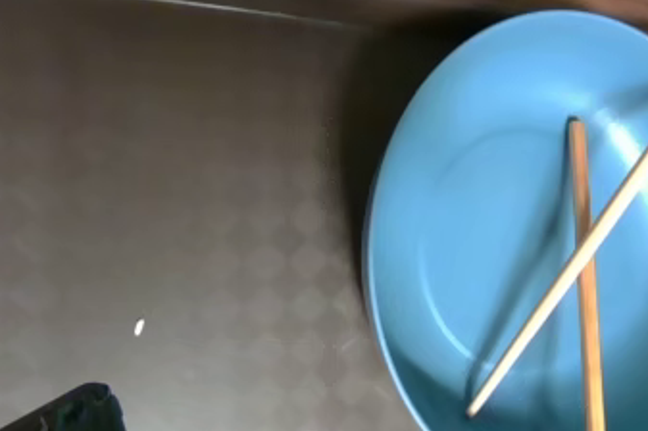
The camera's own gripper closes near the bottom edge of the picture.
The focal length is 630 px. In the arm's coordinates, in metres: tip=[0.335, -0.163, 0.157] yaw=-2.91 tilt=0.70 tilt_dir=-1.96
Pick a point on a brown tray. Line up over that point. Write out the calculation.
Brown tray: pixel (93, 116)
Spot straight below the gripper: (219, 314)
Offset right in the picture ≈ -0.048 m
Offset up in the picture ≈ 0.073 m
Picture right, in the arm's axes = (cos(yaw), sin(yaw)) = (cos(-2.91), sin(-2.91)) = (-0.973, -0.230)
Picture up, in the arm's axes = (-sin(yaw), cos(yaw)) = (0.230, -0.973)
Move = offset right · picture right + offset up · picture up = -0.048 · (-0.973, -0.230) + 0.073 · (0.230, -0.973) = (0.063, -0.060) m
Goal = tip + move = (0.335, -0.163) + (0.063, -0.060) = (0.398, -0.223) m
Length of the move = √(0.063² + (-0.060)²) = 0.087 m
Lined up to begin with (within 0.02 m)? 0.087 ≥ 0.02, so no
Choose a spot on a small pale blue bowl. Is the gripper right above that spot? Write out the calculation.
Small pale blue bowl: pixel (470, 228)
Spot straight below the gripper: (219, 314)
Offset right in the picture ≈ 0.109 m
Offset up in the picture ≈ 0.036 m
Picture right, in the arm's axes = (cos(yaw), sin(yaw)) = (cos(-2.91), sin(-2.91)) = (-0.973, -0.230)
Picture up, in the arm's axes = (-sin(yaw), cos(yaw)) = (0.230, -0.973)
Move = offset right · picture right + offset up · picture up = 0.109 · (-0.973, -0.230) + 0.036 · (0.230, -0.973) = (-0.098, -0.060) m
Goal = tip + move = (0.335, -0.163) + (-0.098, -0.060) = (0.237, -0.223) m
Length of the move = √((-0.098)² + (-0.060)²) = 0.115 m
Lined up (within 0.02 m)? 0.115 ≥ 0.02, so no
